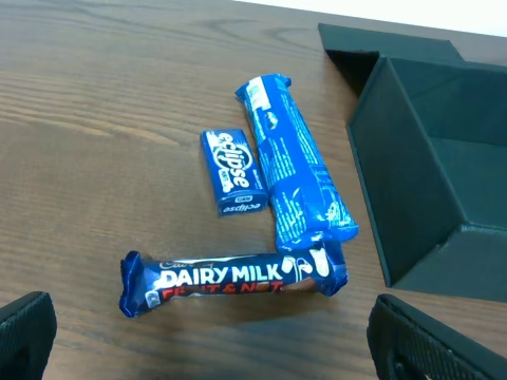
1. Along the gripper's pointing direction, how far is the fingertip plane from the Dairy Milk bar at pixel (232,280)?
~93 mm
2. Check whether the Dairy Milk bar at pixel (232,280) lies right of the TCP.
yes
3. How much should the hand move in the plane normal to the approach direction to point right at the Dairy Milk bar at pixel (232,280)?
right by 15 mm, then down by 69 mm
